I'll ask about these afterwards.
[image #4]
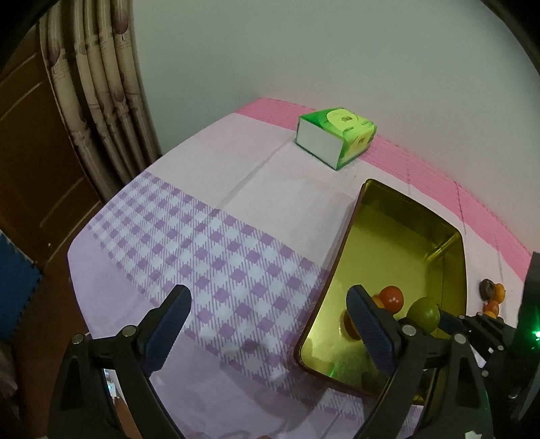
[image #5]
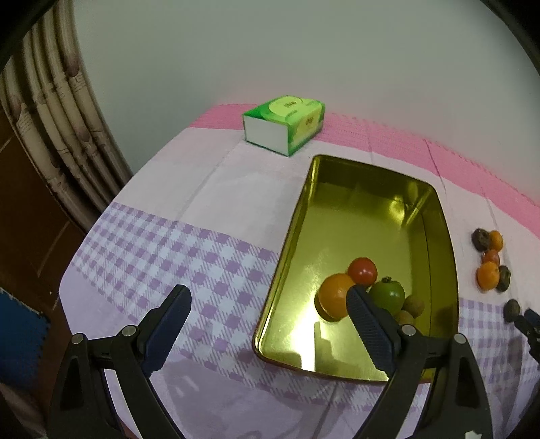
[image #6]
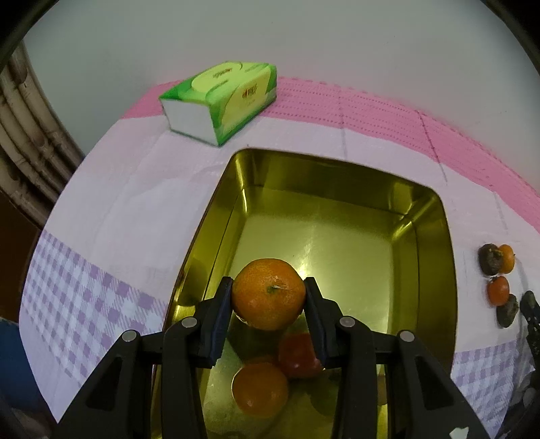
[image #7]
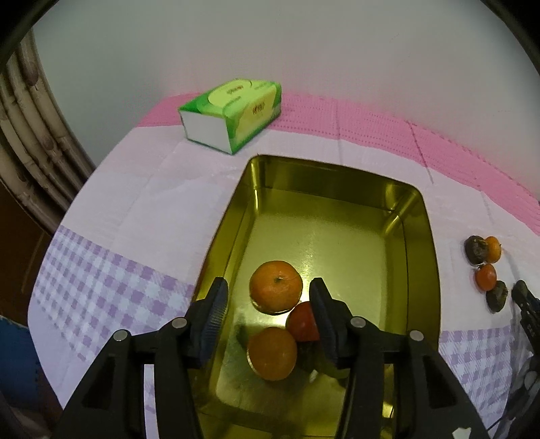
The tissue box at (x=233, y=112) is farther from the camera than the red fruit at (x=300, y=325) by 8.7 cm.
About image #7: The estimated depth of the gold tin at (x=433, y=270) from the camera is 12.6 cm.
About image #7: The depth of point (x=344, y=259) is 18.3 cm.
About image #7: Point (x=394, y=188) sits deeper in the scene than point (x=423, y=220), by 2.4 cm.
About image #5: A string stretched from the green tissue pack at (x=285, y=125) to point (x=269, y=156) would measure 6.2 cm.
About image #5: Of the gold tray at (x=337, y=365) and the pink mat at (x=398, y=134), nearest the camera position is the gold tray.
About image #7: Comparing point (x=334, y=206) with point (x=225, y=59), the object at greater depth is point (x=225, y=59).
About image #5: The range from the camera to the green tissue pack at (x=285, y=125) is 28.5 cm.
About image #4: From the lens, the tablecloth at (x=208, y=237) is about 23.5 cm away.
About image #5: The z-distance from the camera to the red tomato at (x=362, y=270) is 17.7 cm.
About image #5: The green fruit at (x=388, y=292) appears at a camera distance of 15.5 cm.
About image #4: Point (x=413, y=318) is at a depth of 14.8 cm.
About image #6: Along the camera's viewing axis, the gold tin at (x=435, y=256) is 12.5 cm out.
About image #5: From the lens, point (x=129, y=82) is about 48.3 cm away.
